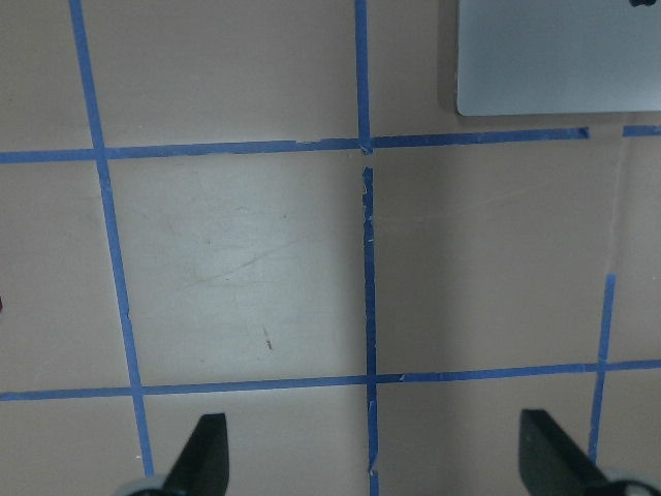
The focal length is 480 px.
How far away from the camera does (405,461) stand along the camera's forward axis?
0.523 m

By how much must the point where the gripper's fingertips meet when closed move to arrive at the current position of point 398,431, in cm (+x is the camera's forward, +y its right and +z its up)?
(35.4, 5.7, -13.7)

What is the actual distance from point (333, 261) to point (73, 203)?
247 mm

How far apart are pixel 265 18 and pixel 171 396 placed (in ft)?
1.236

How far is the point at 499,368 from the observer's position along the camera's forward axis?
1.635 feet

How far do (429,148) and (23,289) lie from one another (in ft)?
1.348

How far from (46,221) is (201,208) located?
0.476 ft

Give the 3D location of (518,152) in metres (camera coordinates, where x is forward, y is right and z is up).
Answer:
(0.443, 0.172, 0.090)

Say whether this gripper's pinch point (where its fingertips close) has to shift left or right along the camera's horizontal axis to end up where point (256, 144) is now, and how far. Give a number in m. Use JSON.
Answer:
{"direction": "left", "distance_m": 0.082}

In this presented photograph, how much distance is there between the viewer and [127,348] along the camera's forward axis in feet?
1.580

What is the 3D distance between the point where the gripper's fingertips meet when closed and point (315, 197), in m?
0.309

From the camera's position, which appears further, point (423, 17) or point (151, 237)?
point (151, 237)

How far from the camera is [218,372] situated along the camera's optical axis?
49.1 cm

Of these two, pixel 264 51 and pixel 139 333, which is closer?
pixel 264 51

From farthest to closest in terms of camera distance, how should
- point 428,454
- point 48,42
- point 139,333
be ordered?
point 428,454, point 139,333, point 48,42

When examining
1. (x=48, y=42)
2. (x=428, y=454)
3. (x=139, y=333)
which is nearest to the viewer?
(x=48, y=42)

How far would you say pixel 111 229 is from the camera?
1.479 ft

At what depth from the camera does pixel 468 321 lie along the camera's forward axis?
0.484m

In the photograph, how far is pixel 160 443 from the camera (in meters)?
0.510

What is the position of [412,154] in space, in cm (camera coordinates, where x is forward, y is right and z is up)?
(44.1, 7.3, 8.8)

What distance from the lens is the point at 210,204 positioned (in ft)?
1.468

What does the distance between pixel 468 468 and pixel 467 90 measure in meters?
0.397

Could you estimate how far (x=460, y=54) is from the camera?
0.414 m

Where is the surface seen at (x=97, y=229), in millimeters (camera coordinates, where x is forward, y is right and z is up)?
(450, -222, 19)

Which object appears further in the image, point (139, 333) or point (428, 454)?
point (428, 454)

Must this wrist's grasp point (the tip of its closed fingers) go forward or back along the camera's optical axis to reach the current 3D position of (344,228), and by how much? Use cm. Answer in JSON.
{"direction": "forward", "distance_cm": 29.7}

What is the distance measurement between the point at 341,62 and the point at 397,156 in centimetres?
9.6
